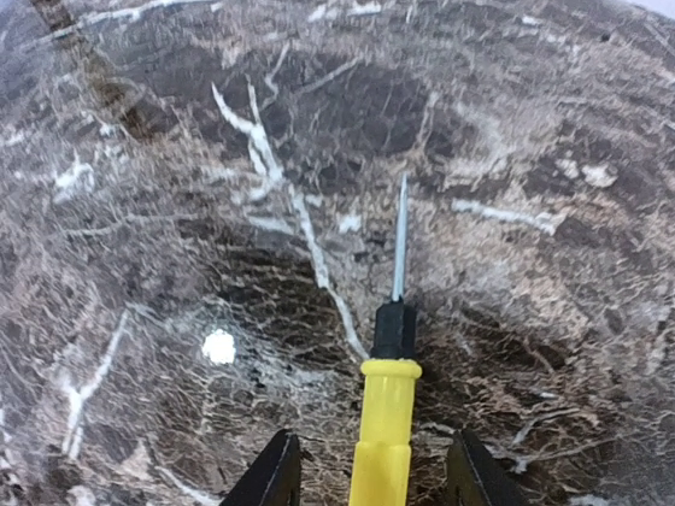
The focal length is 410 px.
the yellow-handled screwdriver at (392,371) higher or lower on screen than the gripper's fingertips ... higher
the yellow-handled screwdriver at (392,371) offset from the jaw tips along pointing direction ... 1.1 inches
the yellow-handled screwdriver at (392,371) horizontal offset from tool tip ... 0.2 inches right
